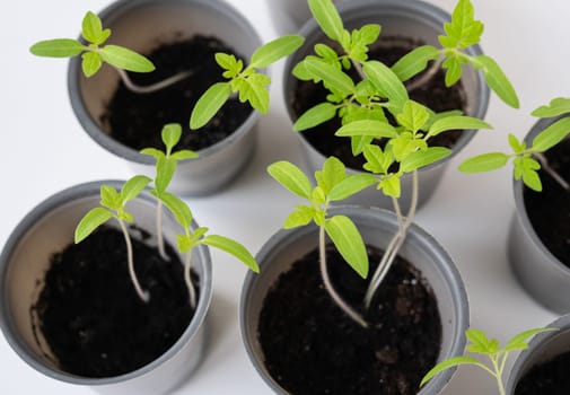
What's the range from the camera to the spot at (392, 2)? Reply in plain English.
It's 50.8 cm away.
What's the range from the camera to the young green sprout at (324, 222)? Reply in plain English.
It's 41.5 cm away.
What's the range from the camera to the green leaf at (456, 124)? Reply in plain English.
It's 40.5 cm away.
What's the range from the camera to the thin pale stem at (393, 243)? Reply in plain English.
It's 45.4 cm away.
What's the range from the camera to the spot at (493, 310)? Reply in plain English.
It's 50.4 cm away.
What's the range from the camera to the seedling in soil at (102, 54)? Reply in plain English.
It's 45.0 cm away.
